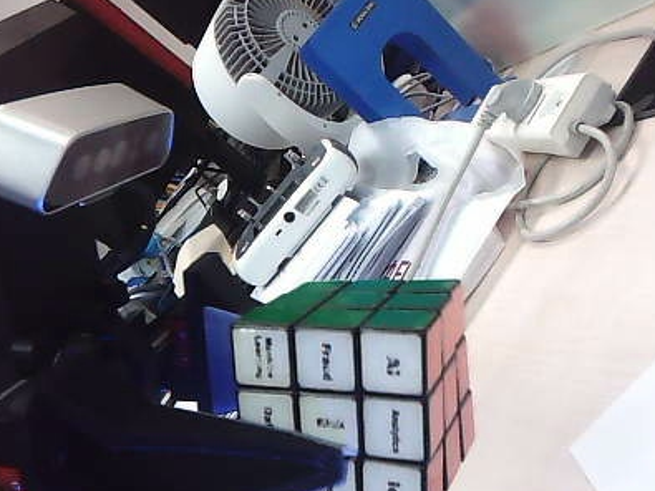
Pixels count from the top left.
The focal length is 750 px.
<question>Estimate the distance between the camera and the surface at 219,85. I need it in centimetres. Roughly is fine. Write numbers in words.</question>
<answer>Ninety-six centimetres</answer>
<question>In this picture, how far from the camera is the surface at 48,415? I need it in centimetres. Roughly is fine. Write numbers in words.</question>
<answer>Twenty centimetres</answer>
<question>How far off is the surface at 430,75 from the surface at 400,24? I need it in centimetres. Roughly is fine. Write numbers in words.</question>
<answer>Fifteen centimetres</answer>
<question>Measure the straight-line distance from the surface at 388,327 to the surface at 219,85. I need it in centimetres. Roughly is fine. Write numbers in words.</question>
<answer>Eighty centimetres</answer>
